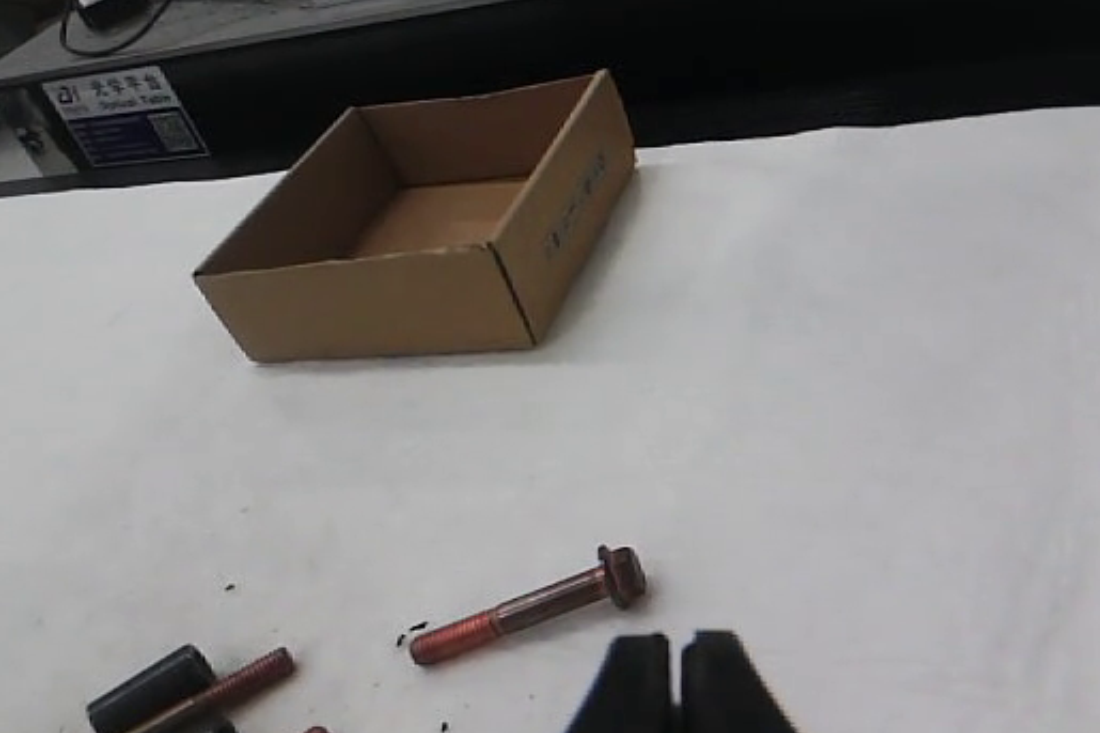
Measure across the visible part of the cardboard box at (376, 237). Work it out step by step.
True size ≈ 18.4 cm
Opposite edges: (203, 263), (613, 203)
Size in pixels = sqrt((613 - 203)^2 + (263 - 203)^2) = 414 px
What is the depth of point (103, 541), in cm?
41.0
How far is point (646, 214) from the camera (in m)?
0.495
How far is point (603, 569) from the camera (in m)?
0.315
